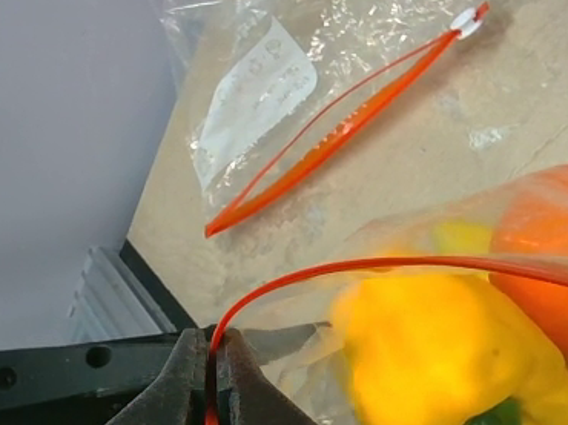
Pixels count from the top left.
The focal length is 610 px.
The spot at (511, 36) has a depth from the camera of 36.6 cm.
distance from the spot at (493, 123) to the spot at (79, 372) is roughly 27.2 cm
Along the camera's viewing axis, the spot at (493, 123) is 36.5 cm out.
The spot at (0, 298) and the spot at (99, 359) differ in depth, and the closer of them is the spot at (99, 359).
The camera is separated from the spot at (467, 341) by 18.3 cm.
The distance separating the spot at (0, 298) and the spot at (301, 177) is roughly 39.1 cm.
